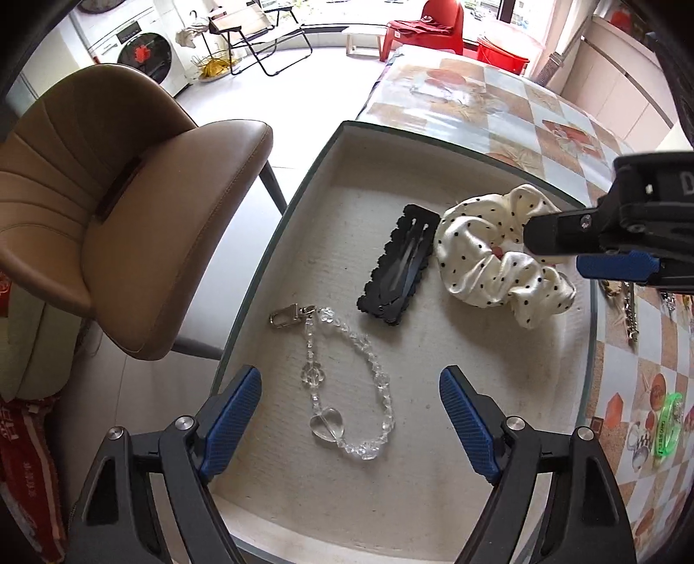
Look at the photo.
Input: If the camera wanted to lean toward the white polka-dot scrunchie, which way would it lean, left or right?
Output: right
Input: Suppose a half-photo thumbnail must include the white polka-dot scrunchie. Which half, right or left, should it show?
Output: right
